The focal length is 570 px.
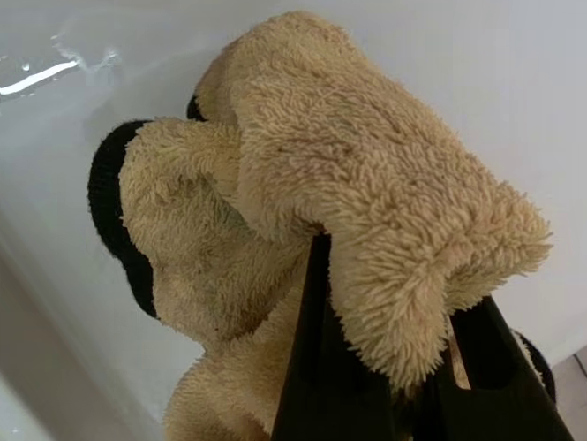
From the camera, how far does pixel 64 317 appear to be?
0.876 ft

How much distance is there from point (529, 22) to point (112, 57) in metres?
0.198

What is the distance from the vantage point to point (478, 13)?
273 millimetres

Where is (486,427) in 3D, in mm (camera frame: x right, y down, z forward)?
(26, 28, 74)

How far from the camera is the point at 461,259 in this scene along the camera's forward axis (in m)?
0.089

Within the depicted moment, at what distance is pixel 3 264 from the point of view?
0.841 ft

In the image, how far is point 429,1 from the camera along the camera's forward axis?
0.267m

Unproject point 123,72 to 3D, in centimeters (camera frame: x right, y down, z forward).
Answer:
(-7.1, -6.2, 24.7)

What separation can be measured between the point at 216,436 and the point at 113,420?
18.0 centimetres

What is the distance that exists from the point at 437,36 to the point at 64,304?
0.214 meters

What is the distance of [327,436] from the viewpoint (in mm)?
75

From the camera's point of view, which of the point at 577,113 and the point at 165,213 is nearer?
the point at 165,213

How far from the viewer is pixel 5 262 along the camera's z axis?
25.7cm

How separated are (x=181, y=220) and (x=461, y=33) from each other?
0.196 meters

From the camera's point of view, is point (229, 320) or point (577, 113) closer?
point (229, 320)

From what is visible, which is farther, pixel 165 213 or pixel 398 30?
pixel 398 30

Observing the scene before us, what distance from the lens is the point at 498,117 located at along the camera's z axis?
28.7cm

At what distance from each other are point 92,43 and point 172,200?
136 mm

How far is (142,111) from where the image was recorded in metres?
0.252

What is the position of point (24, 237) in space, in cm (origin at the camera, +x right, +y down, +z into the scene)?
(-11.6, 0.7, 25.6)
